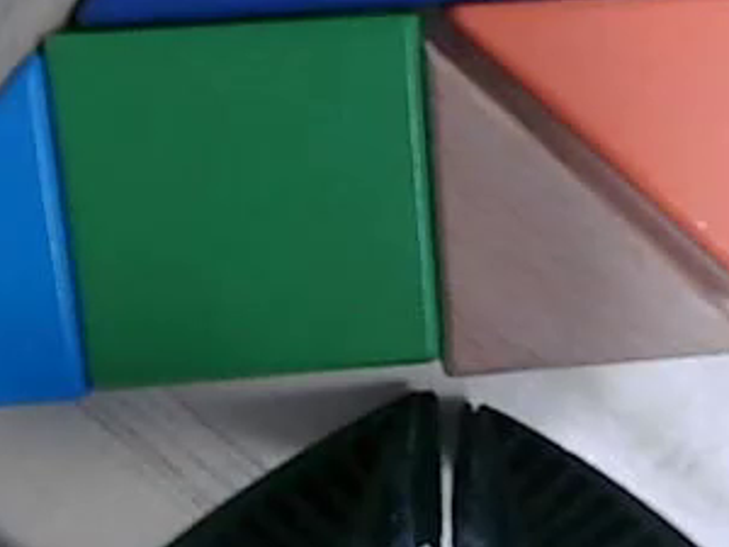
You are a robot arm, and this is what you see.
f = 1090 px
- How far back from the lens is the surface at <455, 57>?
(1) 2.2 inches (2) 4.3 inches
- (2) 4.3 inches
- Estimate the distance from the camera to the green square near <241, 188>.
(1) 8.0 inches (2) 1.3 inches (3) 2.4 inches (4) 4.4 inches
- (4) 4.4 inches
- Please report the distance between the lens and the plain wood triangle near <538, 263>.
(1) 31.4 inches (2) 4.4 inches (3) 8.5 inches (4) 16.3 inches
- (2) 4.4 inches
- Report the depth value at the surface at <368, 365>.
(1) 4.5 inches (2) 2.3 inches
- (1) 4.5 inches
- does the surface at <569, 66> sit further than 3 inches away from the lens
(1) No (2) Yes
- (2) Yes
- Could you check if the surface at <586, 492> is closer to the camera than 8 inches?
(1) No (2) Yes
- (2) Yes
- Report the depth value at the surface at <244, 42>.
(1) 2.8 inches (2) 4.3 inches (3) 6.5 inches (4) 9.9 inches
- (2) 4.3 inches
